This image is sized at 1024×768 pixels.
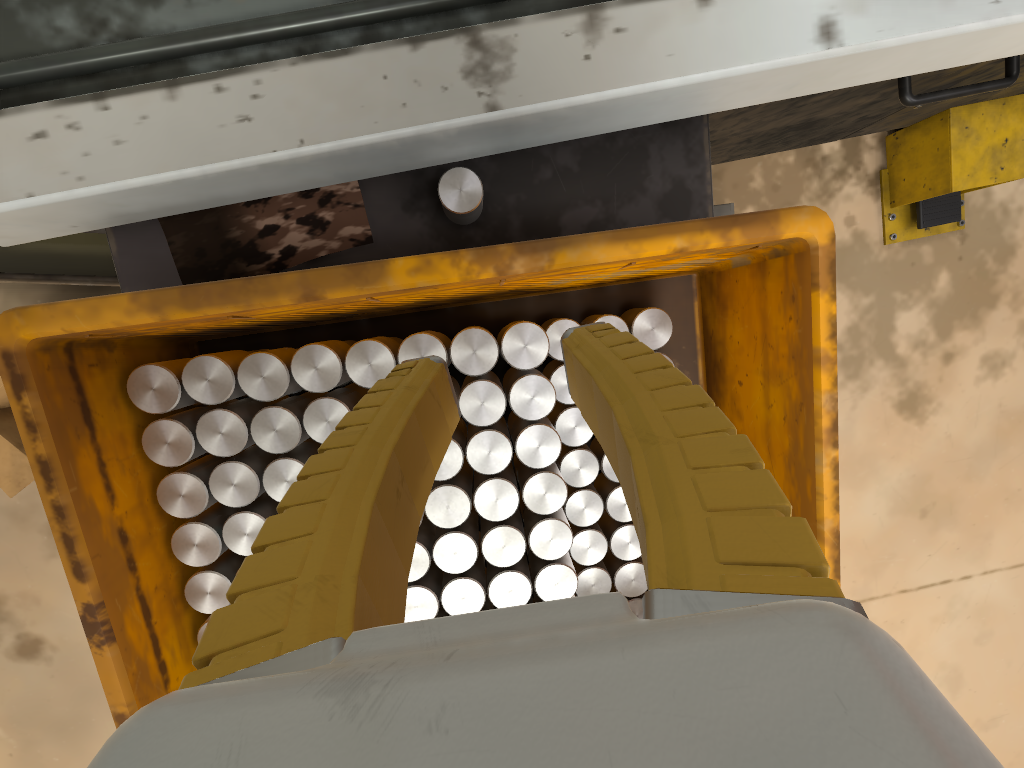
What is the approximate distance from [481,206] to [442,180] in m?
0.032

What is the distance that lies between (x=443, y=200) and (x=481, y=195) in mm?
25

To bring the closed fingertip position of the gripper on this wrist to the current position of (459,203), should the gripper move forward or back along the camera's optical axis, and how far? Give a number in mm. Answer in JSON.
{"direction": "forward", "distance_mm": 112}

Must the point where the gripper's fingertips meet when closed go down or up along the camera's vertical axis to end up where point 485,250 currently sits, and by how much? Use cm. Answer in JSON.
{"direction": "up", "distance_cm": 6.0}

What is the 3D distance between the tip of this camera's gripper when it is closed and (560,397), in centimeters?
13.6

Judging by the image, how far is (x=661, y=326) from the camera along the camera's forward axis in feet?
0.975

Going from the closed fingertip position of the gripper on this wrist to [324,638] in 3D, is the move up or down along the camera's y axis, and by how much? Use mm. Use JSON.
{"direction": "down", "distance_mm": 40}

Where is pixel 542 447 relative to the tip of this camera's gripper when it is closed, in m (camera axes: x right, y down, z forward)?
(0.020, 0.041, 0.099)

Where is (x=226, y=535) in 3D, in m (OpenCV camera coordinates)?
(-0.171, 0.091, 0.262)

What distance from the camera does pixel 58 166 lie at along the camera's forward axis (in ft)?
0.697

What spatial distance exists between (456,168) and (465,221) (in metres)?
0.036

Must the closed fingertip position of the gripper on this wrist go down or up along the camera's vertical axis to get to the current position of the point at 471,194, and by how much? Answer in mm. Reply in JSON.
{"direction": "up", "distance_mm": 119}

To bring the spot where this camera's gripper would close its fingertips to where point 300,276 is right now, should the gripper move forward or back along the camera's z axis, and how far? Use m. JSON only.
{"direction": "forward", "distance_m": 0.032}

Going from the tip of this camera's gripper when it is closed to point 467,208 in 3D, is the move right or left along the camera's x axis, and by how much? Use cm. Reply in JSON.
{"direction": "left", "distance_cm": 2.7}

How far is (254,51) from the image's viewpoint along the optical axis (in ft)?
0.732

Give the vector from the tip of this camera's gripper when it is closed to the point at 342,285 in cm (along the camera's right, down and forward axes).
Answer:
(-7.7, -4.4, 3.4)

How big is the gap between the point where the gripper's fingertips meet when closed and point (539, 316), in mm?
165

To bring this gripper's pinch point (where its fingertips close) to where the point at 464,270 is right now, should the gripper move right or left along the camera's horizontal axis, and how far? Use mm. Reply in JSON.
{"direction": "left", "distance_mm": 21}

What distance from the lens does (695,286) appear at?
330 mm

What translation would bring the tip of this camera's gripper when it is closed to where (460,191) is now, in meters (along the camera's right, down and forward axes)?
(-0.032, -0.121, 0.111)
